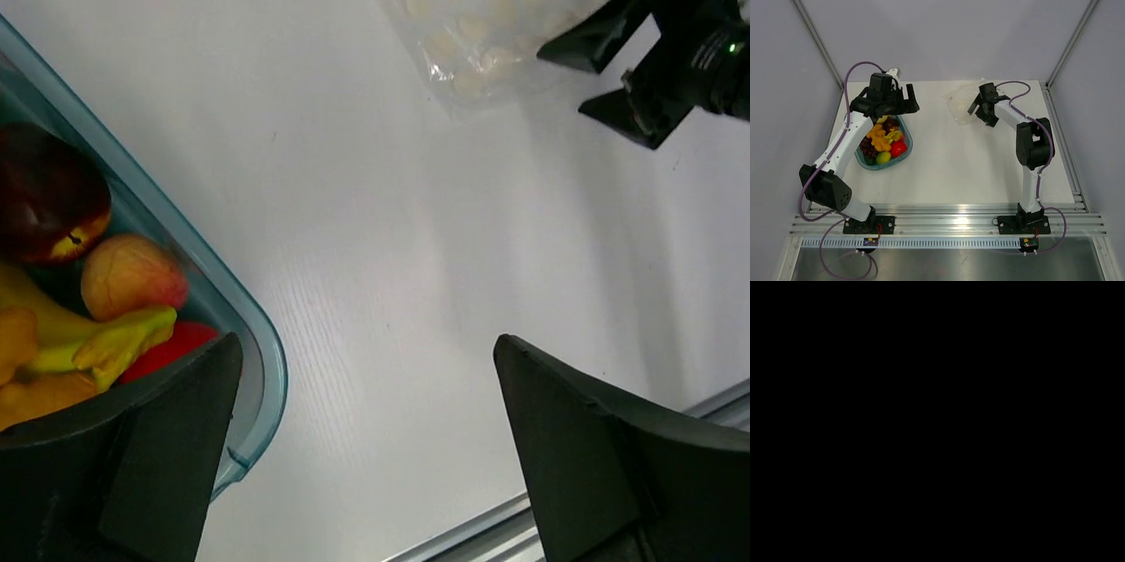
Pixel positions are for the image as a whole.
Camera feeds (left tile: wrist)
State whether the bowl located at x=260, y=353 appears left or right of the gripper.
a: left
b: right
a
